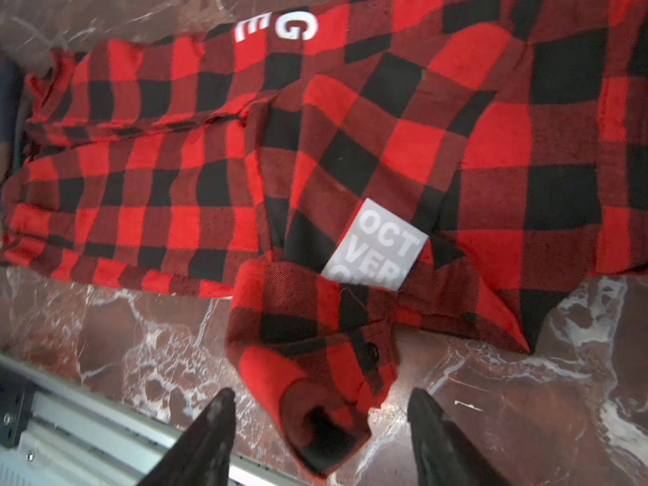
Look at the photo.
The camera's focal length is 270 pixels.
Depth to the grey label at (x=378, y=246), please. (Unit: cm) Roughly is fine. About 19 centimetres from the camera.
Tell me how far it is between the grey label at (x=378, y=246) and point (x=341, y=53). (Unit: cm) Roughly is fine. Best guess: 16 centimetres.
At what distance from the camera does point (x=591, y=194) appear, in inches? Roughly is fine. Somewhere near 7 inches.
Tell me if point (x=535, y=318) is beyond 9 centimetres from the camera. yes
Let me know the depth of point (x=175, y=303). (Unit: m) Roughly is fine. I'd say 0.27 metres.
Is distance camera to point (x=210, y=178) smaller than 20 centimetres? no
